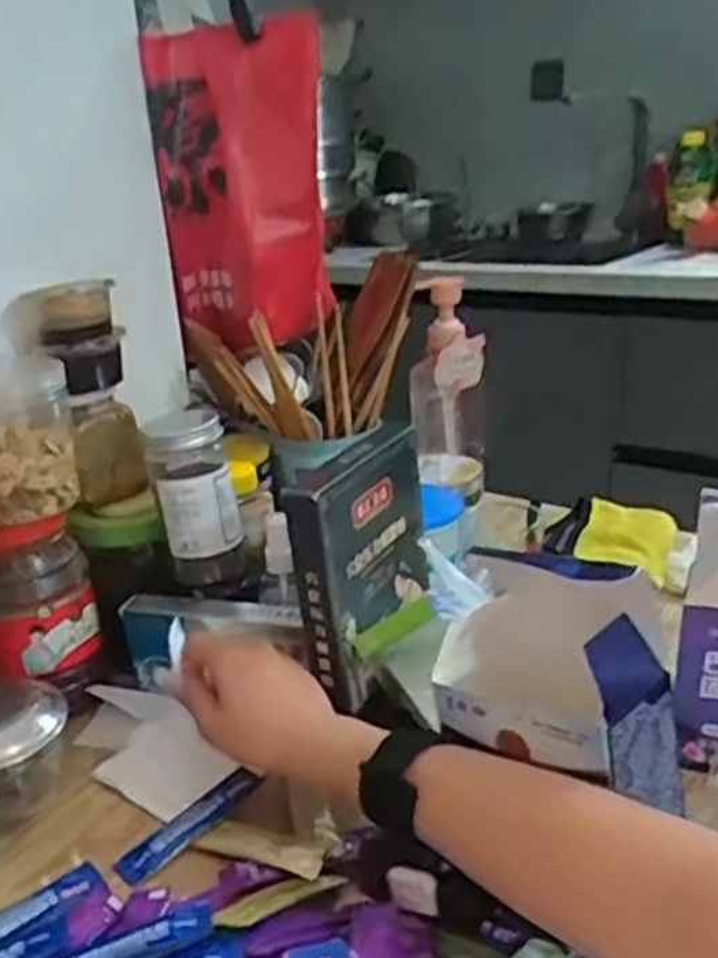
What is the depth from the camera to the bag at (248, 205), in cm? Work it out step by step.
Edge pixels: (203, 24), (244, 352)
Real size across the line of sight ≈ 26.4 cm
Apparent size = √((244 - 203)² + (352 - 24)²) = 331 px
Focal length ≈ 930 px
Depth = focal length · real size / apparent size = 930 · 26.4 / 331 = 74.2 cm
